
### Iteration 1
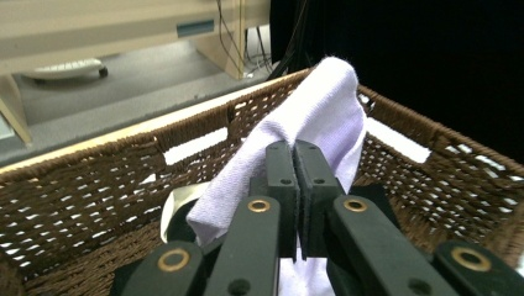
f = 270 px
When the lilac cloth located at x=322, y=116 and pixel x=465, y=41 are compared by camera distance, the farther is pixel x=465, y=41.
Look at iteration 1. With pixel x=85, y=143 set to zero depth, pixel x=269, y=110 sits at -6.1 centimetres.

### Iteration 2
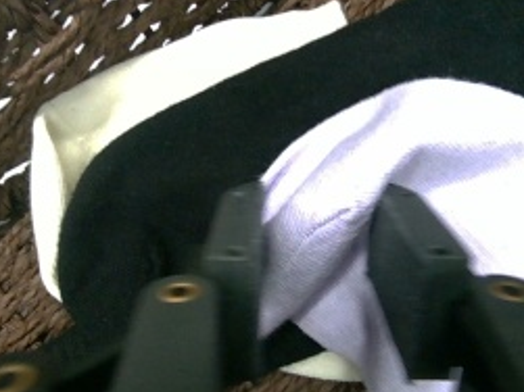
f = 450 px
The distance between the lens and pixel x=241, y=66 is 13.1 centimetres.
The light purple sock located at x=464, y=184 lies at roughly 9.3 centimetres from the camera.
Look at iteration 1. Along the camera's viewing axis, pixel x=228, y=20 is 156.7 centimetres out.
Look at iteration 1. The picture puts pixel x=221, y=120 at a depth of 29.4 centimetres.

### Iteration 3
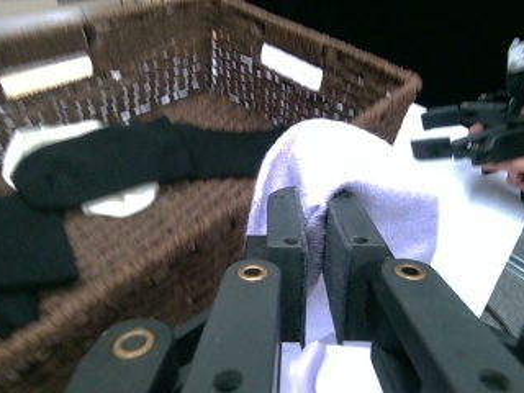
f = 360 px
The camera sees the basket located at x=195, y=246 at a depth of 16.1 centimetres.
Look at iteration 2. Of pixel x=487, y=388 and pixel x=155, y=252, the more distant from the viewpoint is pixel x=155, y=252.
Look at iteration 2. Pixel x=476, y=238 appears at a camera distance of 9.1 centimetres.
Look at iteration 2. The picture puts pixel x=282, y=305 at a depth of 9.5 centimetres.
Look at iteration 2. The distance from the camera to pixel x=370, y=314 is 9.5 centimetres.
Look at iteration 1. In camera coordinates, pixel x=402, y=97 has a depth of 124.1 centimetres.
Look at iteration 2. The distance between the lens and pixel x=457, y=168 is 9.0 centimetres.
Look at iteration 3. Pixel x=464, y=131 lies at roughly 41.8 centimetres from the camera.
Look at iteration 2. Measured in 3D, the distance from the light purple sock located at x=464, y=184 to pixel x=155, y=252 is 8.1 centimetres.
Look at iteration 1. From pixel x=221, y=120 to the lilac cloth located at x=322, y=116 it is 17.7 centimetres.
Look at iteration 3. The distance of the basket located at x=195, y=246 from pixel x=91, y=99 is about 26.5 centimetres.
